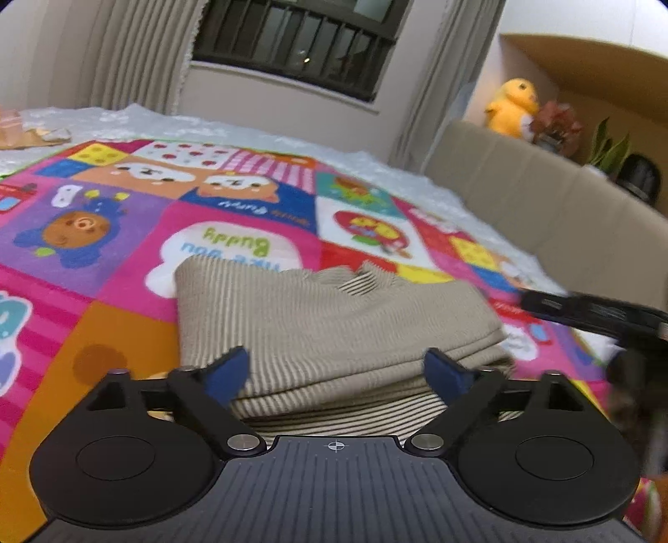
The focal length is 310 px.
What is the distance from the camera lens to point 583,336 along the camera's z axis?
1.470 feet

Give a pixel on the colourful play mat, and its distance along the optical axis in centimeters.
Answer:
(104, 234), 25.9 centimeters

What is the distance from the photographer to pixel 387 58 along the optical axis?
1.75m

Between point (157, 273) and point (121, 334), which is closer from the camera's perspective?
point (121, 334)

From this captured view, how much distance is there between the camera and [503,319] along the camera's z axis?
382 mm

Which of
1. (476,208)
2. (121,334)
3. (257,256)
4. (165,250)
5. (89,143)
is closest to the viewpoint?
(121,334)

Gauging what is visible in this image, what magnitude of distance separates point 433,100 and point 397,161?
52.3 centimetres

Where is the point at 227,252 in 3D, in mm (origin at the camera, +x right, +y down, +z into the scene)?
(-112, -24, 311)

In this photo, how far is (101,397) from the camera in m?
0.07

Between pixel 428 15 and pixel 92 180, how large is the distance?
7.646ft

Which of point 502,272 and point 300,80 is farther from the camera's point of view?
point 300,80

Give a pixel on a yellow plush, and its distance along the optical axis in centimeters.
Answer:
(511,106), 105.4 centimeters

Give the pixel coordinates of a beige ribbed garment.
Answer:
(334, 317)

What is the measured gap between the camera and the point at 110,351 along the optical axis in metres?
0.16

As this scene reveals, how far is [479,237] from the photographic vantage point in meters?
0.75

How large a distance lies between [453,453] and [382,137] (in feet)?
7.37

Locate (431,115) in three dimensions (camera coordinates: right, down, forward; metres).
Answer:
(0.661, -1.105, 1.864)

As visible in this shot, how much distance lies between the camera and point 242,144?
0.76 metres

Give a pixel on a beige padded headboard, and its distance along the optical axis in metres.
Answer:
[542,204], 0.765 metres

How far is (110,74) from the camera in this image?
1208mm

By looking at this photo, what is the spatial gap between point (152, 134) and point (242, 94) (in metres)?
1.31
